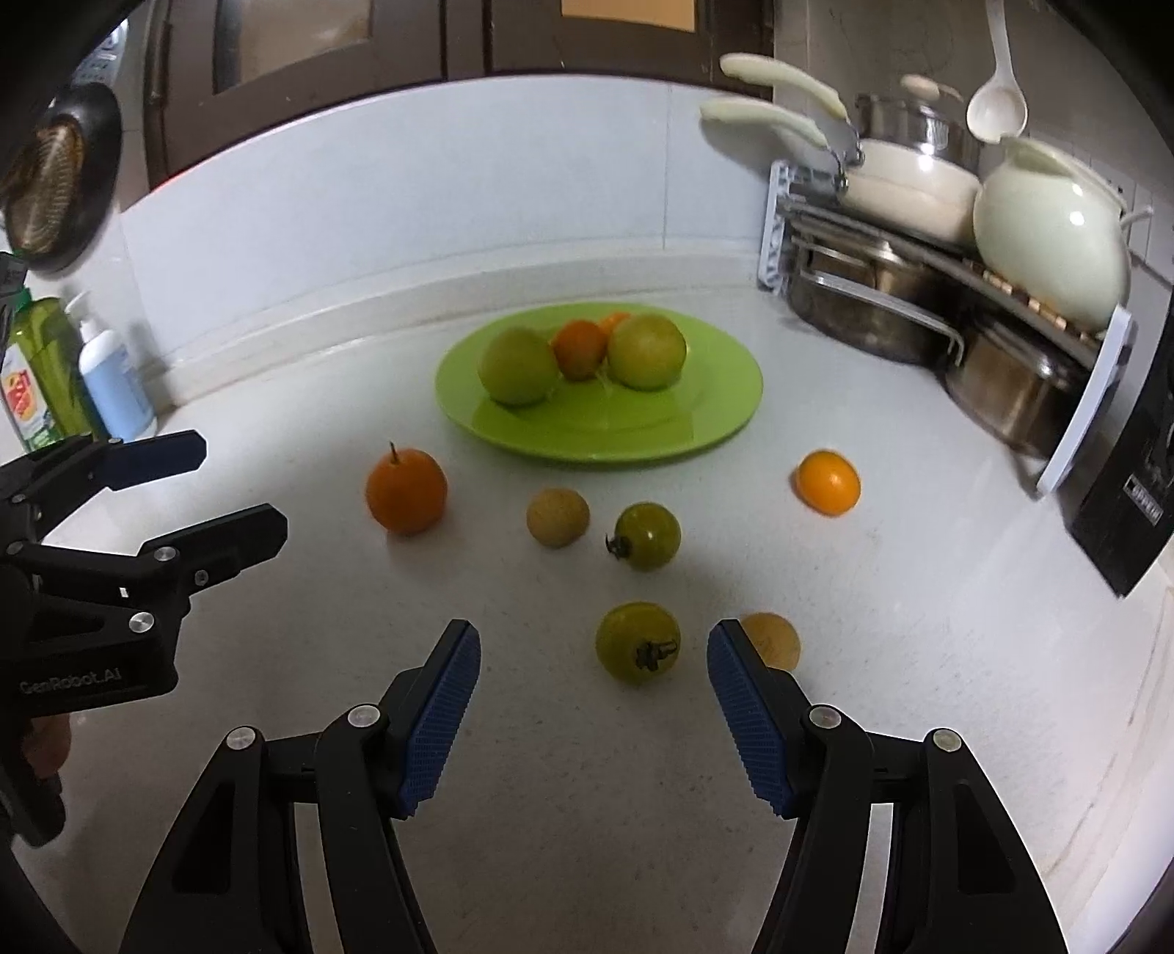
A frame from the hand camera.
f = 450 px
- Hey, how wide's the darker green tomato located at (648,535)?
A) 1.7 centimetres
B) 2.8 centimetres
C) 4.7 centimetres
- B
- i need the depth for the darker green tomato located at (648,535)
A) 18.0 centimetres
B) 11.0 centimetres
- A
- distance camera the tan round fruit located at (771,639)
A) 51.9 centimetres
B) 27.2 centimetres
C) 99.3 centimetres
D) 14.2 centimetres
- D
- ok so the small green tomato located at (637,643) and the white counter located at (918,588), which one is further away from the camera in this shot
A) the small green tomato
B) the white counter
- B
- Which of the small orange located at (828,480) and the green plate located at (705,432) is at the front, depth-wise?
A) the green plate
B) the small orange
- B
